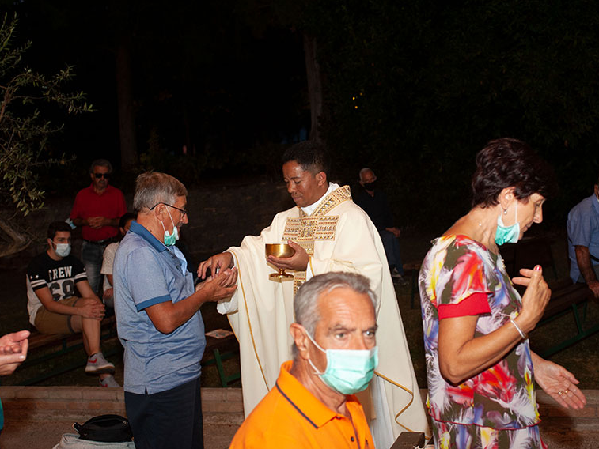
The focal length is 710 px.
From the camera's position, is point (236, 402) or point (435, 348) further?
point (236, 402)

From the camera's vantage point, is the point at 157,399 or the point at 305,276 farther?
the point at 305,276

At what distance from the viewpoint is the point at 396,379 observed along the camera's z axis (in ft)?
14.1

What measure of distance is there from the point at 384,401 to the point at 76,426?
1.88 meters

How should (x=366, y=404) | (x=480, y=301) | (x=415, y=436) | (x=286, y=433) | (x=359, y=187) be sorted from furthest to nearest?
(x=359, y=187) → (x=366, y=404) → (x=415, y=436) → (x=480, y=301) → (x=286, y=433)

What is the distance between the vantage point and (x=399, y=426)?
14.6 ft

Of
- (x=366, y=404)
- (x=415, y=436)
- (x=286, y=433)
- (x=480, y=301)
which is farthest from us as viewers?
(x=366, y=404)

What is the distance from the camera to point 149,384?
3470mm

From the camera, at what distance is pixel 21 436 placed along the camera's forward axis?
18.9 ft

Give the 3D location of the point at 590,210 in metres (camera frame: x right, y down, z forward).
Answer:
(2.90, -0.14, 7.02)

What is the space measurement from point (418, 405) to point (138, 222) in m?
2.10

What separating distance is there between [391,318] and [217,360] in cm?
238

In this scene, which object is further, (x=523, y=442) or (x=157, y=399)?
(x=157, y=399)

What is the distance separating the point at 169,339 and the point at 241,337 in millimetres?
1083

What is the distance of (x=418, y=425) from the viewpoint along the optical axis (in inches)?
174

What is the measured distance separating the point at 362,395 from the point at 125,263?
5.30 ft

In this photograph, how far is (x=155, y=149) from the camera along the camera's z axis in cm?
1828

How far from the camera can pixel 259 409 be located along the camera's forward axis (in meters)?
2.14

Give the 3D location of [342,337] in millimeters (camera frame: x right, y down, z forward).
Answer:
(134, 355, 2205)

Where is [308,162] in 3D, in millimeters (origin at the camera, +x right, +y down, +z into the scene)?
(58, -380, 4315)

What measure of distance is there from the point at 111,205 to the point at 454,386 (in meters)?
6.49

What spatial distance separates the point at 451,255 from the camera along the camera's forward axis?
8.74 ft

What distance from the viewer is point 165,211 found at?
3712mm
